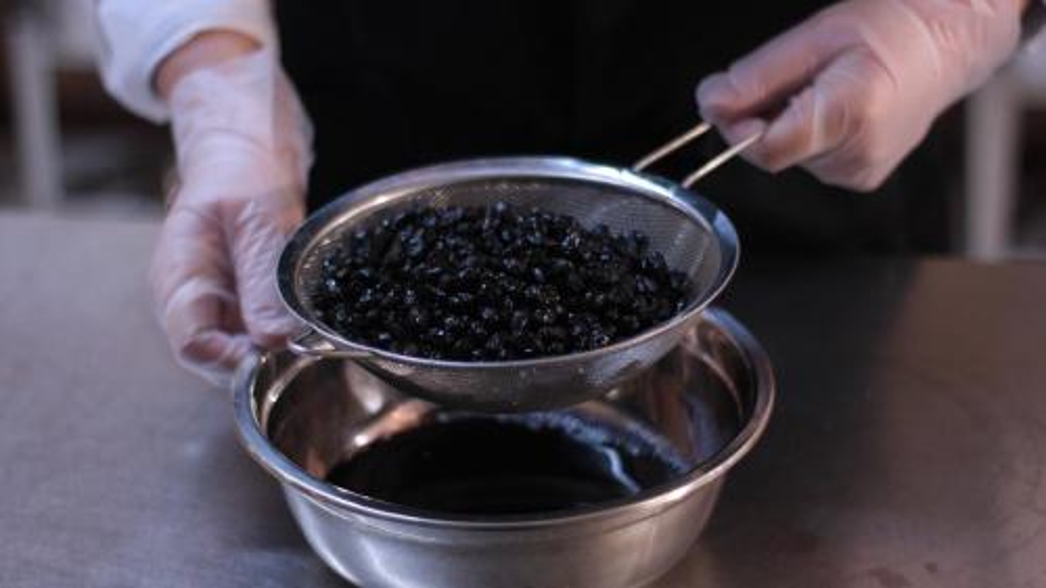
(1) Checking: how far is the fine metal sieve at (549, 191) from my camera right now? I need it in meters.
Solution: About 0.817 m
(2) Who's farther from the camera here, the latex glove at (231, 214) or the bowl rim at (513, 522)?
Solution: The latex glove
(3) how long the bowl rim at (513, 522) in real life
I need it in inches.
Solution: About 7.3 in
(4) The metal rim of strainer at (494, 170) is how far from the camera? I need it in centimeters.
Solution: About 82.4 cm
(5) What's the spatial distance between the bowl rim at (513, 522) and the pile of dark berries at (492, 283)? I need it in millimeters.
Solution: About 106 mm
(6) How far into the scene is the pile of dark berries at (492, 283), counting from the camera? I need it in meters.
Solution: About 0.730 m
